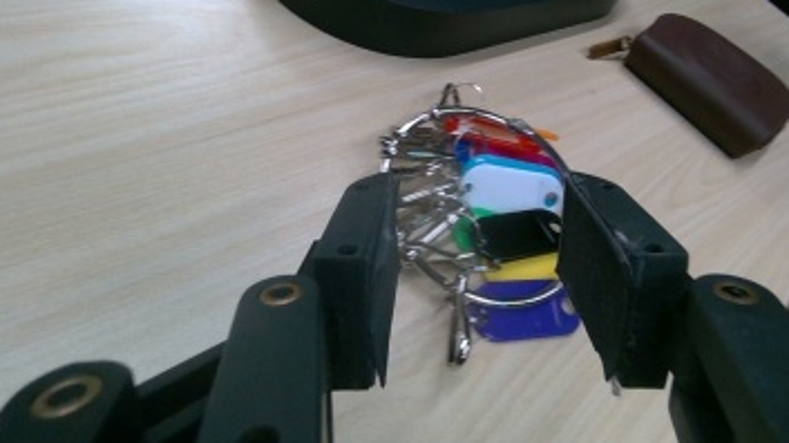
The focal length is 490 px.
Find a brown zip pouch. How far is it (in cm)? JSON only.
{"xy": [725, 92], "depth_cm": 29.3}
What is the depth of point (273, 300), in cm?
7.0
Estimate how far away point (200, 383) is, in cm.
6.7
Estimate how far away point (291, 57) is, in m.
0.217
